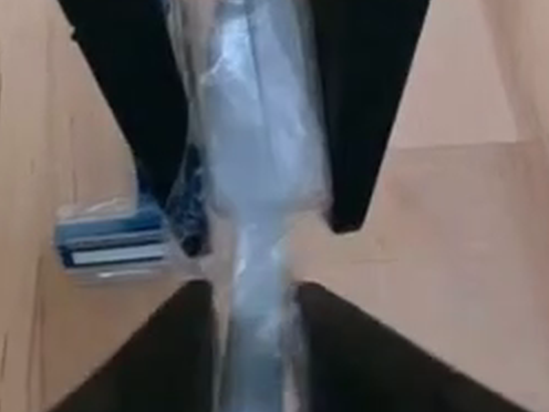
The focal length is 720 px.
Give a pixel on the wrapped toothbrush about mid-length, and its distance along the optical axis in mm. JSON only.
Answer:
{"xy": [249, 269], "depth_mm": 94}

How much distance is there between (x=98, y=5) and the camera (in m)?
0.081

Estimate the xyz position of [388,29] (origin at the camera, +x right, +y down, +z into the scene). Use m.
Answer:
(0.014, -0.022, 0.089)

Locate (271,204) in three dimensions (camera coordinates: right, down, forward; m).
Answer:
(-0.001, 0.000, 0.092)

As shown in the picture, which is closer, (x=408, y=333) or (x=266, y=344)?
(x=266, y=344)

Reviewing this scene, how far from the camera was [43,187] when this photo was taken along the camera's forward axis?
7.40 inches

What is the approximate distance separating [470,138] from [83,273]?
11.2 centimetres

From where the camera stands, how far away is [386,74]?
0.302ft

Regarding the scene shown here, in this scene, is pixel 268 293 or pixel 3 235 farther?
pixel 3 235

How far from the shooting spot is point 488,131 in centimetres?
20.8

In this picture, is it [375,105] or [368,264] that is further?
[368,264]

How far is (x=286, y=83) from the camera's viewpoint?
9.2 cm

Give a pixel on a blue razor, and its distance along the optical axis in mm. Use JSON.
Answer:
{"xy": [129, 233], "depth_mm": 169}

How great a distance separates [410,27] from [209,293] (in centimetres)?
4.3

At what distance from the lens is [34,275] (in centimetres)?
17.7

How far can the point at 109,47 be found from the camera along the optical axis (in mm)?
83

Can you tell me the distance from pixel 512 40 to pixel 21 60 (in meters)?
0.147

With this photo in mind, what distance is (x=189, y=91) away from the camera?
92mm
